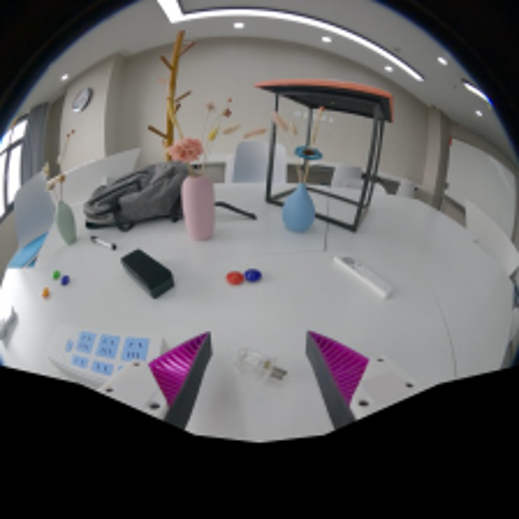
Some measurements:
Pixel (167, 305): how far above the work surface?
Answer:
0 mm
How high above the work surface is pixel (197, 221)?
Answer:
52 mm
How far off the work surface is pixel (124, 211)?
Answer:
58 mm
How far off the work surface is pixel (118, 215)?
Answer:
52 mm
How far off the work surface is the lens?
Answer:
240 mm
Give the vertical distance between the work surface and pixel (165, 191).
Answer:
96 mm
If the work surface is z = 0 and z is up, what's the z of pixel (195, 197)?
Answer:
111 mm
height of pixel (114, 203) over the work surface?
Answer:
88 mm
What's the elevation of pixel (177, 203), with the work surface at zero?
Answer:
60 mm
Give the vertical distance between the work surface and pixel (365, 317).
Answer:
0 mm
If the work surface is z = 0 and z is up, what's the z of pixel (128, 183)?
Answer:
132 mm
